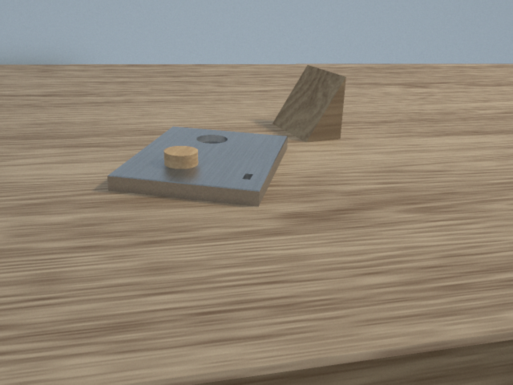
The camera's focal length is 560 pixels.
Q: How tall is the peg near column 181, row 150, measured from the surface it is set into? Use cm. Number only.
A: 0.8
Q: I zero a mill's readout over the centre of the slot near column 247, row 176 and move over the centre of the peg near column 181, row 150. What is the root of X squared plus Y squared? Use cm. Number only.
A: 4.5
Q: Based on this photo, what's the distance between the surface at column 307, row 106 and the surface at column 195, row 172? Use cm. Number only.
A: 15.2
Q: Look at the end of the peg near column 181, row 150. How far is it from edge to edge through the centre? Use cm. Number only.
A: 2.0
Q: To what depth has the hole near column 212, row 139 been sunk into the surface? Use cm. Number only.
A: 0.5
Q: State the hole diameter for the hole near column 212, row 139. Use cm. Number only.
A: 2.2
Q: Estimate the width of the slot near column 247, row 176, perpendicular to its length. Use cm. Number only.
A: 0.4
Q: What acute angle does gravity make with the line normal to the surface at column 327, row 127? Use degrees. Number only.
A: 90
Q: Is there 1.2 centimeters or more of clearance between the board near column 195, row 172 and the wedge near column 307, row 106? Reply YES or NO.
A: YES
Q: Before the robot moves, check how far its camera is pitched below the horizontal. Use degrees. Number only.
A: 21
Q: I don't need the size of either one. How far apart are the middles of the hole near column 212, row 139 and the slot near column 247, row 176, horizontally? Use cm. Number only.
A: 7.9
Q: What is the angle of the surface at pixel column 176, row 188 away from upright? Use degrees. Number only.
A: 0
